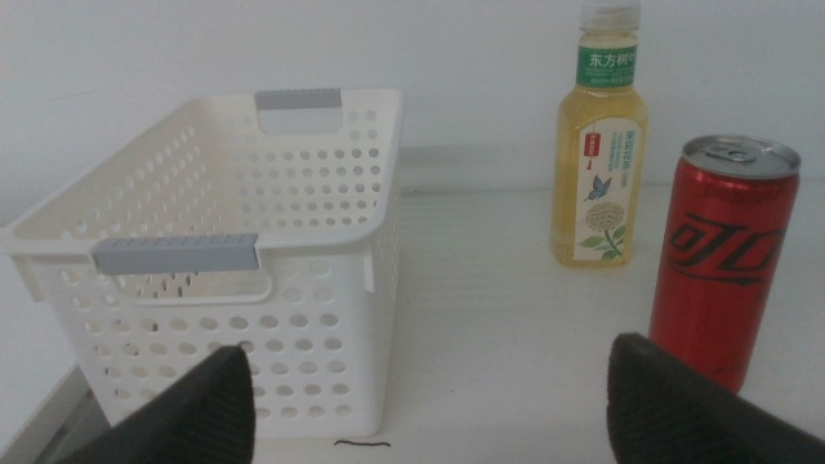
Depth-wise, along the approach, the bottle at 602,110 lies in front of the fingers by 33 cm.
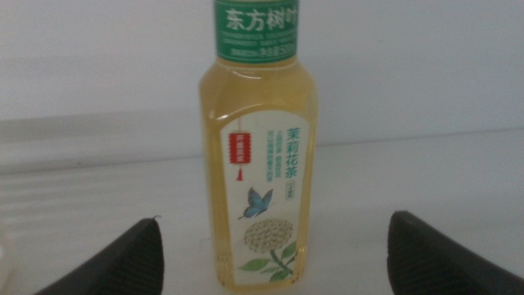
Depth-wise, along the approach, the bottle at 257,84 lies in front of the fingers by 7 cm.
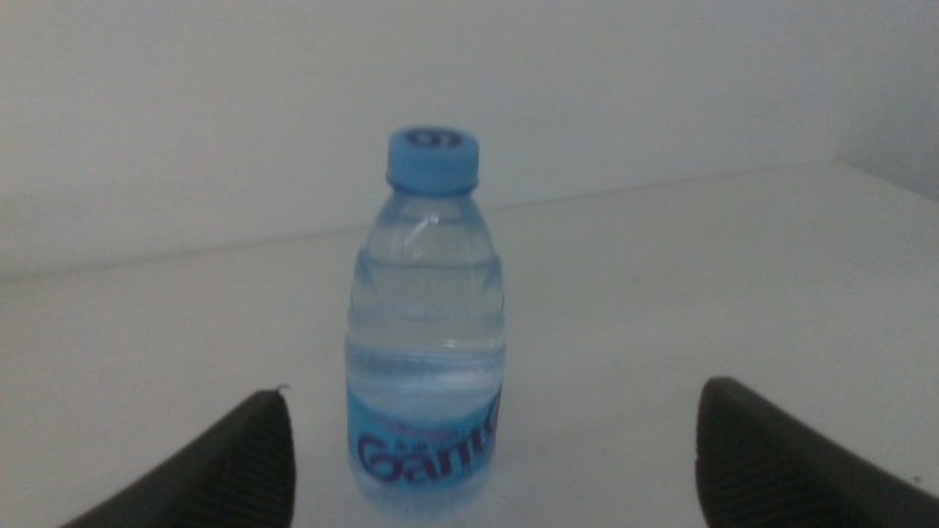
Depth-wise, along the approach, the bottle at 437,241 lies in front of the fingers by 11 cm.
